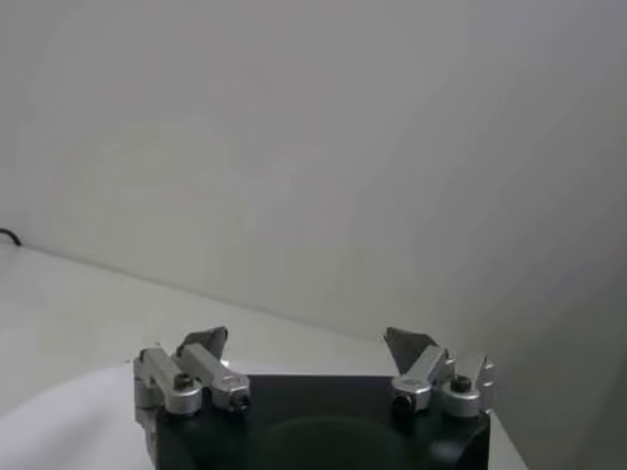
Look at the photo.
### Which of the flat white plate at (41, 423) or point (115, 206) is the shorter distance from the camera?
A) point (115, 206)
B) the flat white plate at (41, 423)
B

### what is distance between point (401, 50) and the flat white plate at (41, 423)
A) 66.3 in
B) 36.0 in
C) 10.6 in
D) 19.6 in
D

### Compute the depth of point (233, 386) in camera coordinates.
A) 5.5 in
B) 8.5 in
A

